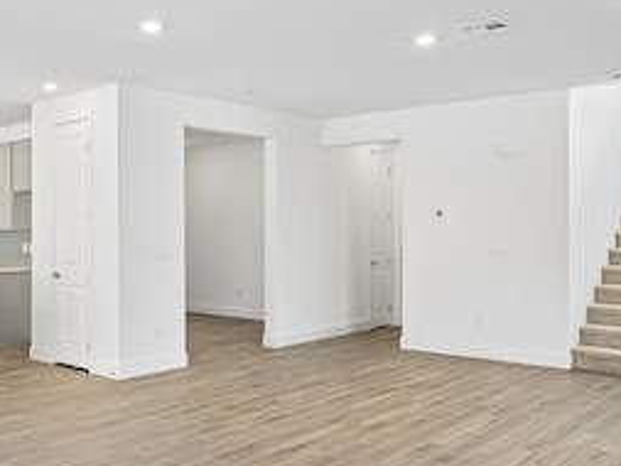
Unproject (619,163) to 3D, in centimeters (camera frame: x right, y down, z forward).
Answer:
(318, -73, 866)

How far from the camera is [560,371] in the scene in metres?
7.18

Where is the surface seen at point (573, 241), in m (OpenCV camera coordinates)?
(2.33, 0.09, 7.38)

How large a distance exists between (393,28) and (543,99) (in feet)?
9.77

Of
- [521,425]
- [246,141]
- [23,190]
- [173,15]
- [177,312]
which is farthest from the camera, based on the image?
[246,141]

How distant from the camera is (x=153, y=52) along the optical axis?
526 cm

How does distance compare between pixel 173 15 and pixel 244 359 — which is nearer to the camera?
pixel 173 15

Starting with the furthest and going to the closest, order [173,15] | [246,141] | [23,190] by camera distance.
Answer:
[246,141], [23,190], [173,15]

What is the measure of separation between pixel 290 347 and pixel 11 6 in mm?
5079

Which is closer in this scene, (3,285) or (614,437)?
(614,437)

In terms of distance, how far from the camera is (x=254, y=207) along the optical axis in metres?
10.4

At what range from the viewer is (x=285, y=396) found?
5803mm

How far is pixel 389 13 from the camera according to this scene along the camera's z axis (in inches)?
182

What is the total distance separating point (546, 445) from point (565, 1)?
260 centimetres

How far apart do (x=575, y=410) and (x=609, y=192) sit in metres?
3.36

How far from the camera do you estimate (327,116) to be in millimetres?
8674

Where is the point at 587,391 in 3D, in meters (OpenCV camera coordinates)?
(2.13, 1.27, 6.37)

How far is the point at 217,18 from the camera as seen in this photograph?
14.8ft

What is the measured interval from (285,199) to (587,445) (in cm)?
433

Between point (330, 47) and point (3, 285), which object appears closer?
point (330, 47)

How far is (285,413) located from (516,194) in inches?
140

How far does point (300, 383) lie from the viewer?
627 centimetres

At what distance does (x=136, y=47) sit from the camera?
510cm
